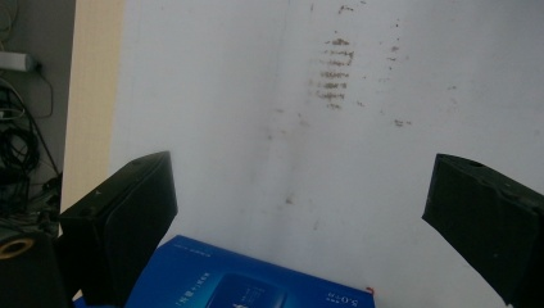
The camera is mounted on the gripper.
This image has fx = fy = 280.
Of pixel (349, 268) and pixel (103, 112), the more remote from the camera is pixel (103, 112).
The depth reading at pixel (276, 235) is three hundred twenty-six millimetres.
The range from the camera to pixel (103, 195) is sixty-seven millimetres.
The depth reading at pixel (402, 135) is two hundred eighty-six millimetres.
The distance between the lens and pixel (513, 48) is two hundred fifty-eight millimetres.
